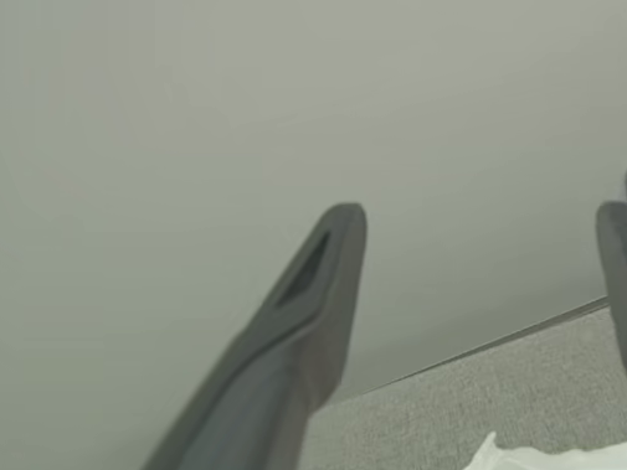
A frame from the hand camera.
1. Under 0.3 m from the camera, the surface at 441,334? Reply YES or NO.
NO
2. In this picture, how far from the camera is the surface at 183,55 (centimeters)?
49.7 cm
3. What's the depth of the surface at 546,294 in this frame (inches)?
24.4 in
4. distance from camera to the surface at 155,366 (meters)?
0.661 m
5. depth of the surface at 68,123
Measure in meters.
0.528 m
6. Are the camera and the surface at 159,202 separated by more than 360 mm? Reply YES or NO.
YES
